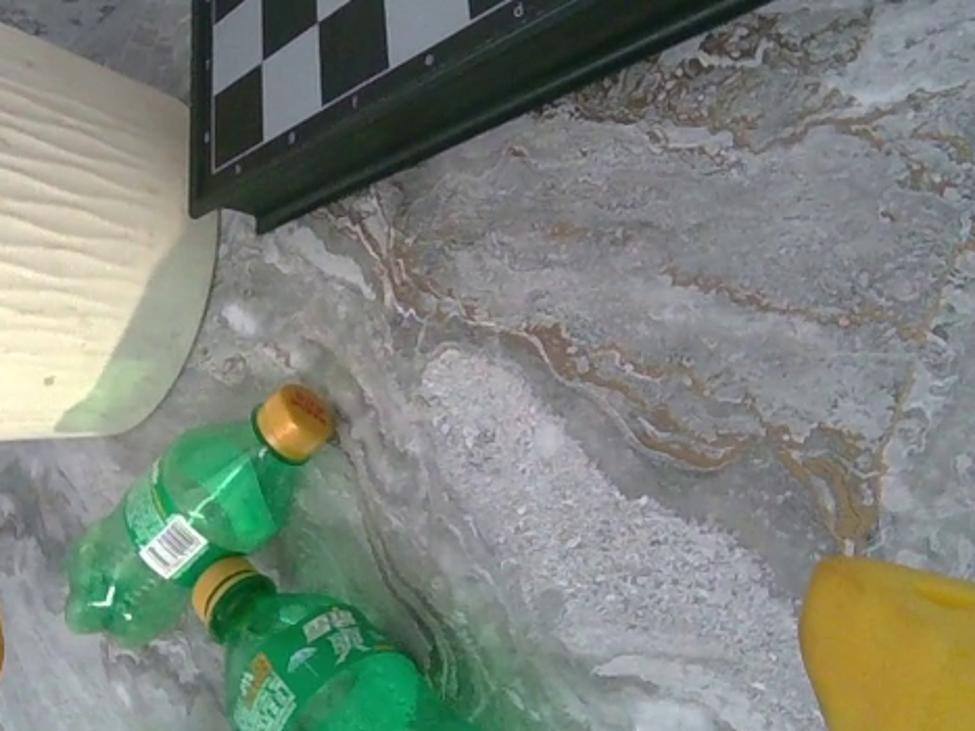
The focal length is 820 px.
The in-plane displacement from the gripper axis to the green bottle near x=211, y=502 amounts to 76 mm left and 152 mm down.
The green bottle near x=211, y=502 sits 265 mm from the gripper's fingertips.
